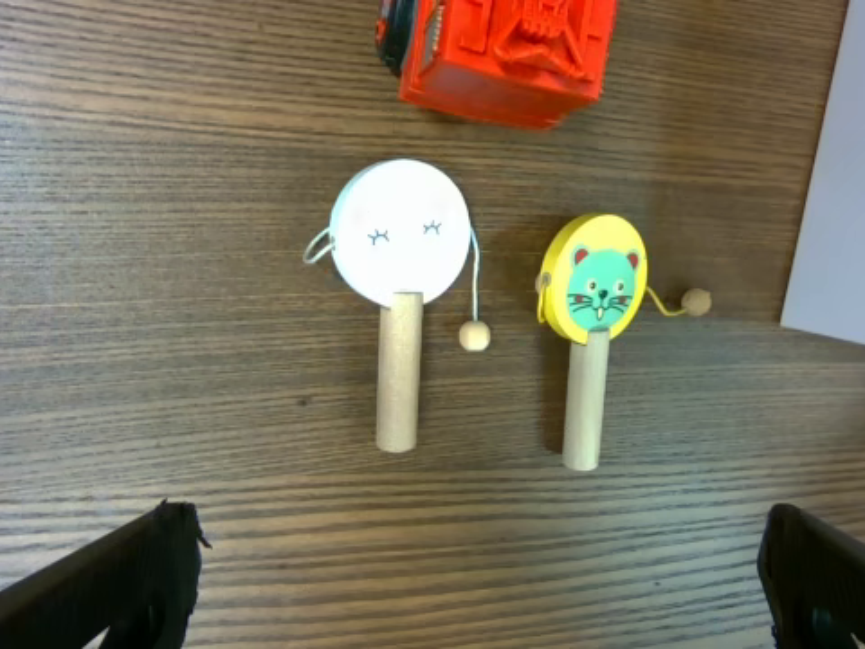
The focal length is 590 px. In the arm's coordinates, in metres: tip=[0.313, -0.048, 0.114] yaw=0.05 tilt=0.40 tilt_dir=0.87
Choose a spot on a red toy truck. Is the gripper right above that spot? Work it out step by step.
Red toy truck: pixel (496, 62)
Where the gripper would land: (388, 367)
Error right in the image: about 0.023 m
Error up in the image: about 0.091 m
Image right, in the arm's axes = (cos(yaw), sin(yaw)) = (cos(0.05), sin(0.05)) = (0.999, 0.050)
Image up, in the arm's axes = (-sin(yaw), cos(yaw)) = (-0.050, 0.999)
Move = error right * image right + error up * image up = 0.023 * (0.999, 0.050) + 0.091 * (-0.050, 0.999) = (0.018, 0.092) m
New position = tip + move = (0.313, -0.048) + (0.018, 0.092) = (0.331, 0.044) m
Distance to move = sqrt(0.018^2 + 0.092^2) = 0.094 m
Lined up (within 0.02 m)? 0.094 >= 0.02, so no
